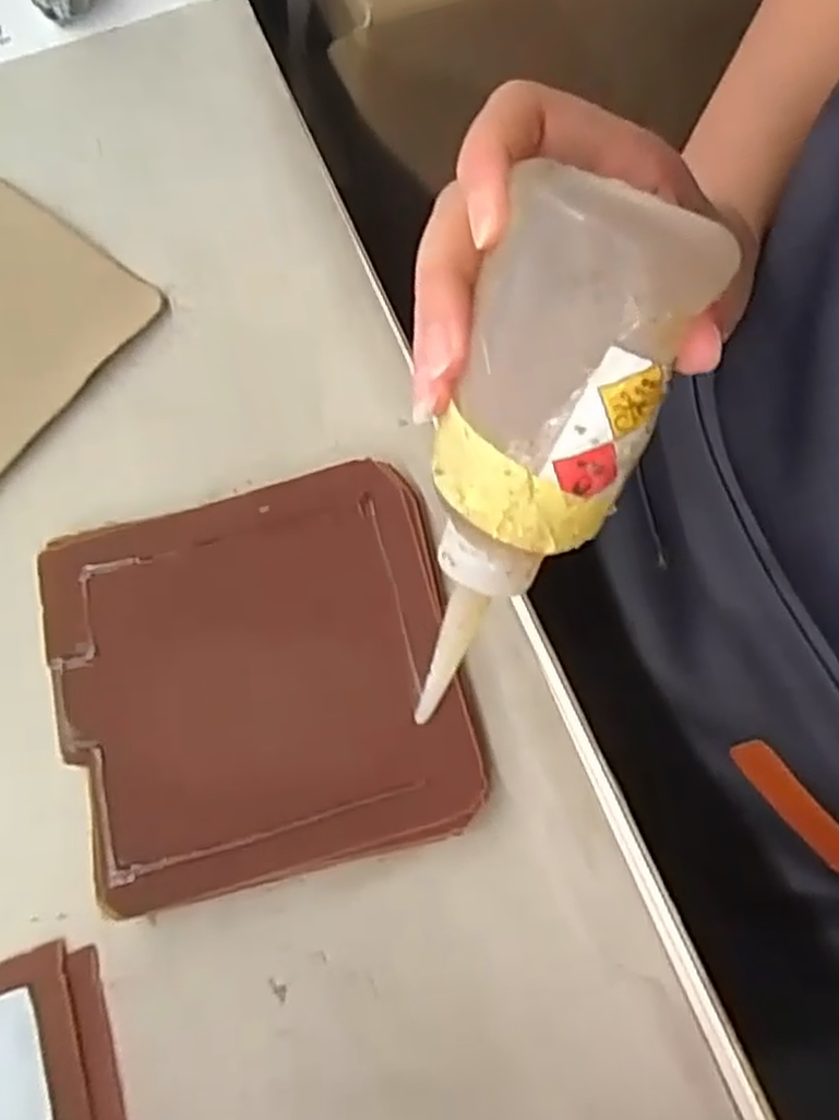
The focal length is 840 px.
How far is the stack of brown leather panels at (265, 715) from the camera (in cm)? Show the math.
Endpoints: (56, 721), (441, 619)
Physical size ≈ 13.9 cm
Size in pixels = √((441 − 56)² + (721 − 619)²) = 398 px
Distance from the camera = focal length × physical size ÷ size in pixels = 840 × 13.9 ÷ 398 = 29.3 cm
